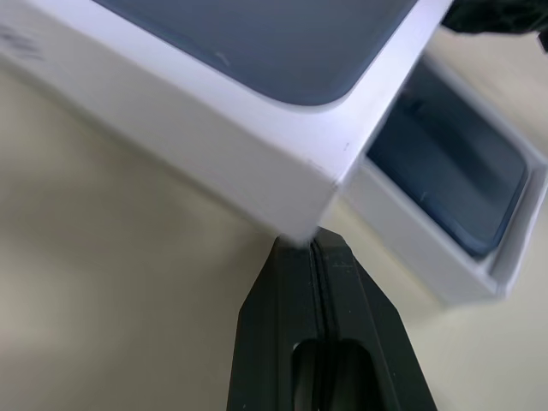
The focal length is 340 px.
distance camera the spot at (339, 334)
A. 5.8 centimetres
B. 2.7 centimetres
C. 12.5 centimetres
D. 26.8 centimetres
A. 5.8 centimetres
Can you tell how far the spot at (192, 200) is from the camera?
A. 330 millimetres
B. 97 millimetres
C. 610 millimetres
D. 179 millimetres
B. 97 millimetres
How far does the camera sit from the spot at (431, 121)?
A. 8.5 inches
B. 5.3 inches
B. 5.3 inches
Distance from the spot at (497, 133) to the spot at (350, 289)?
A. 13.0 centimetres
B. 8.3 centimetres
A. 13.0 centimetres
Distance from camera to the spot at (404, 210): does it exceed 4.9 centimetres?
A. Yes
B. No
A. Yes
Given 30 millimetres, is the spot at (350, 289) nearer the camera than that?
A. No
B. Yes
A. No
